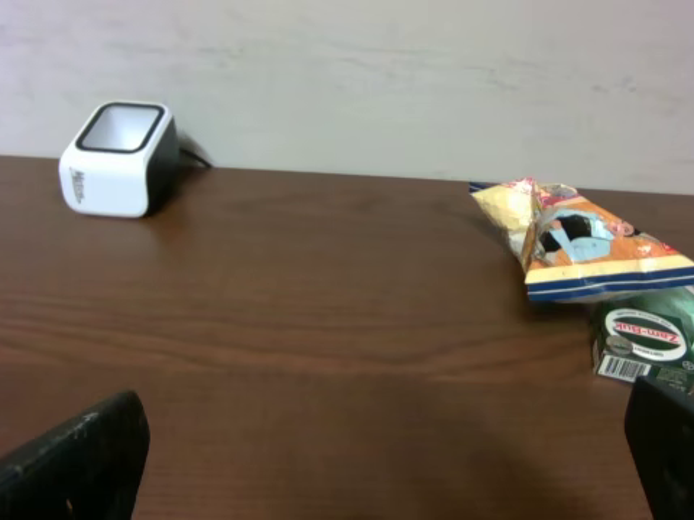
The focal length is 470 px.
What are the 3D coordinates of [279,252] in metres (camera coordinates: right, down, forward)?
(-0.063, -0.008, 0.449)

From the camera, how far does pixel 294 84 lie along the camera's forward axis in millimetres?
547

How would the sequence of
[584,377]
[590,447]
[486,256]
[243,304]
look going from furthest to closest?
[486,256] → [243,304] → [584,377] → [590,447]

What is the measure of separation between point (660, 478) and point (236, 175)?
1.840ft

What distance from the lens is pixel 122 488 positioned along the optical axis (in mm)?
86

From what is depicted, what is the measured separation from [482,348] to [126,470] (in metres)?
0.30

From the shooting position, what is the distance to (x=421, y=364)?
0.34 metres

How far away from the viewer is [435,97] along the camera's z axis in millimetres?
547

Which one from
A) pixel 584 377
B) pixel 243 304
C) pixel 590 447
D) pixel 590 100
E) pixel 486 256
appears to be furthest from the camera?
pixel 590 100

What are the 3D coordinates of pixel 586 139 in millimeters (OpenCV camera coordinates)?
(300, -151, 566)

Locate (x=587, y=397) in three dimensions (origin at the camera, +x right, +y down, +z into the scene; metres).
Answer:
(0.167, 0.096, 0.313)

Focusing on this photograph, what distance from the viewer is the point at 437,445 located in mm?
278

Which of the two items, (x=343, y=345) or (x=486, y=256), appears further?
(x=486, y=256)

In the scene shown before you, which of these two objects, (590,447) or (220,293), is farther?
(220,293)

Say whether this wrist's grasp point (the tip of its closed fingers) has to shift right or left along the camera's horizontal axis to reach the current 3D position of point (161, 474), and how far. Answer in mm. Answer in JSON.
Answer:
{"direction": "left", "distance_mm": 106}

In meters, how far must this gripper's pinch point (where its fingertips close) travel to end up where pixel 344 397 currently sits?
0.22

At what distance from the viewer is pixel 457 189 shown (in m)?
0.59

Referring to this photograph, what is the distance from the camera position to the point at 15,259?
0.42 meters

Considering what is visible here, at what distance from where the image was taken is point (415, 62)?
52.7 cm

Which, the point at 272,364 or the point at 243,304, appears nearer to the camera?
the point at 272,364

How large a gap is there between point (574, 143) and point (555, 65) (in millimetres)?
102

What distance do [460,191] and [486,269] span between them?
0.17 meters

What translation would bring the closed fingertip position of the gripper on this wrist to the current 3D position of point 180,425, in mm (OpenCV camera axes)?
(-105, 64, 192)

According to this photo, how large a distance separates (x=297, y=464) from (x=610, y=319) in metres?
0.25

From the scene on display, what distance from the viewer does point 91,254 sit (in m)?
0.43

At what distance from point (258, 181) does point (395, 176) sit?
172 millimetres

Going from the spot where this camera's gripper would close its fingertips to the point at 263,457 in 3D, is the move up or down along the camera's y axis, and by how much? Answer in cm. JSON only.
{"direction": "down", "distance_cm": 7.8}
